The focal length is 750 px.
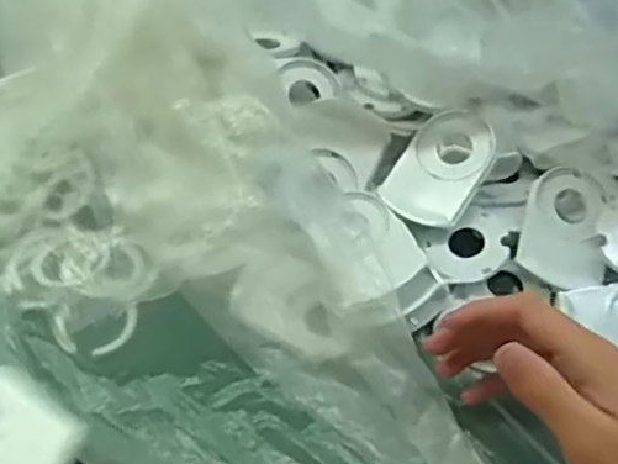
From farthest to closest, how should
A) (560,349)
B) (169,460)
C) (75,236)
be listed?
(75,236), (169,460), (560,349)

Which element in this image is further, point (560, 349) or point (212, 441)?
point (212, 441)

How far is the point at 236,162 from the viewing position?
1.584 ft

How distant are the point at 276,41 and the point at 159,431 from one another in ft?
0.938

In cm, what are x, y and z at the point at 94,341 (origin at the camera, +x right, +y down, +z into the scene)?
(-13.6, 6.9, 47.6)

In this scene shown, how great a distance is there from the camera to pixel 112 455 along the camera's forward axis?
1.385ft

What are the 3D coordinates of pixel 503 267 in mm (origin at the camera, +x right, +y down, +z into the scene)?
(126, 22, 490)

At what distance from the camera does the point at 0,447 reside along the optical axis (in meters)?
0.386

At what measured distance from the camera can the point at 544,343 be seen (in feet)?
1.211

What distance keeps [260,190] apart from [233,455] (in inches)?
6.45

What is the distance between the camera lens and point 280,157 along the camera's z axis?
48.4 cm

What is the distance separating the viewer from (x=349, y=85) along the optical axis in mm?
547

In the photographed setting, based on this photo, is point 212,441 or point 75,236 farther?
point 75,236

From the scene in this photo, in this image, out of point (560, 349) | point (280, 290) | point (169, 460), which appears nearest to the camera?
point (560, 349)

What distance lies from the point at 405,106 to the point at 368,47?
5.6cm

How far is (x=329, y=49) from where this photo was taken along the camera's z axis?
21.92 inches

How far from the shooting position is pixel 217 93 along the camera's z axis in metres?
0.506

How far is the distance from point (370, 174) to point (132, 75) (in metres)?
0.173

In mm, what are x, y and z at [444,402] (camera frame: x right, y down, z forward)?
(79, 99, 442)

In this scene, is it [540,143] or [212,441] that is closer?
[212,441]

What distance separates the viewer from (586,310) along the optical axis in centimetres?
46.6

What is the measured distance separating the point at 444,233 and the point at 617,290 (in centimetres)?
11.1

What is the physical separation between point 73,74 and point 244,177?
5.18 inches
